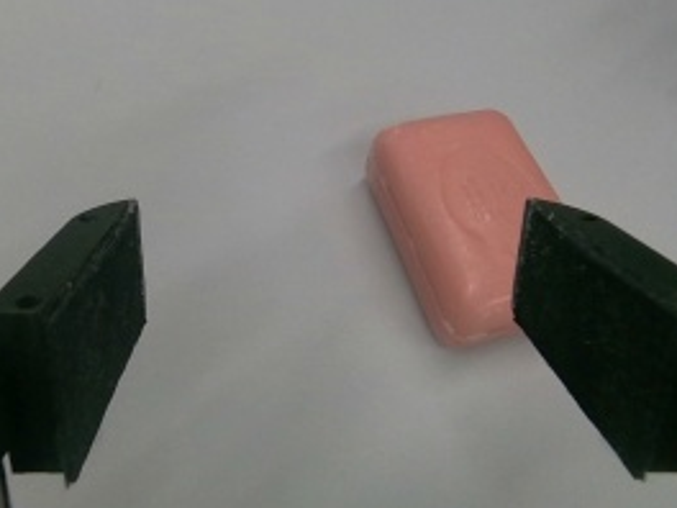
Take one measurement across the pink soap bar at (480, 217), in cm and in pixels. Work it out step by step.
Physical size ~ 5.3 cm
Endpoints: (400, 251), (549, 189)
Size in the image = sqrt((549 - 400)**2 + (251 - 189)**2) = 161 px
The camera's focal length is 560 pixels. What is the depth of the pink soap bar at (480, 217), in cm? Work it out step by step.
Distance from the camera = focal length * physical size / size in the image = 560 * 5.3 / 161 = 18.4 cm
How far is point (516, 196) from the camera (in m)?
0.179
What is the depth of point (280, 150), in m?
0.218
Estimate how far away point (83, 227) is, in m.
0.089
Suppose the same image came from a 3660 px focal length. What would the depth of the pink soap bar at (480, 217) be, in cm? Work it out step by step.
Distance from the camera = focal length * physical size / size in the image = 3660 * 5.3 / 161 = 120.5 cm
